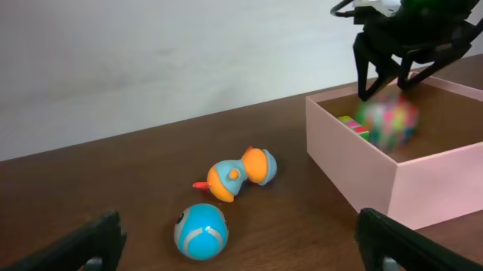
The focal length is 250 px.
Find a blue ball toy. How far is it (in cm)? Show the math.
Position in the image: (201, 226)
Endpoints: (174, 231), (228, 231)
Span in the image = 228 − 174 = 54 px
Physical span ≈ 5.7 cm
Distance from the camera = focal length × physical span ÷ span in the image = 250 × 5.7 ÷ 54 = 26.4 cm
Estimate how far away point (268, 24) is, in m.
0.557
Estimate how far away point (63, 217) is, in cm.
37.7
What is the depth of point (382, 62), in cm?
27.5
